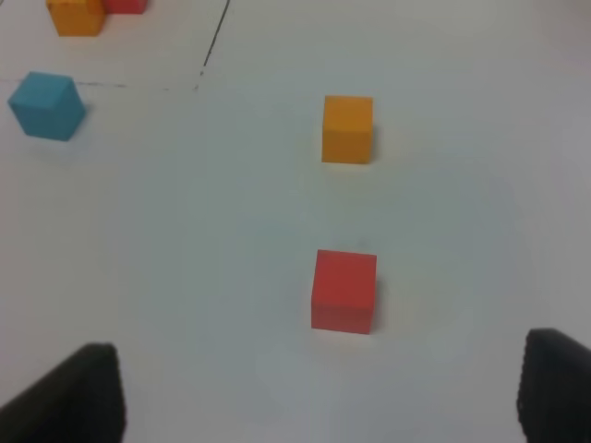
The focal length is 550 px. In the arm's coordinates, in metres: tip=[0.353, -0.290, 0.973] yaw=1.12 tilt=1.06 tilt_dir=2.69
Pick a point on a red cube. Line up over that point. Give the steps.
Red cube: at (343, 291)
Spot straight below the gripper: below the image
Offset right in the image ≈ 0.026 m
Offset up in the image ≈ 0.124 m
Image right, in the arm's axes = (cos(yaw), sin(yaw)) = (cos(1.12), sin(1.12)) = (0.436, 0.900)
Image up, in the arm's axes = (-sin(yaw), cos(yaw)) = (-0.900, 0.436)
Move = offset right × image right + offset up × image up = 0.026 × (0.436, 0.900) + 0.124 × (-0.900, 0.436) = (-0.100, 0.077) m
Goal = tip + move = (0.353, -0.290) + (-0.100, 0.077) = (0.253, -0.213) m
Length of the move = √((-0.100)² + 0.077²) = 0.126 m
Lined up to begin with (within 0.02 m)? 0.126 ≥ 0.02, so no
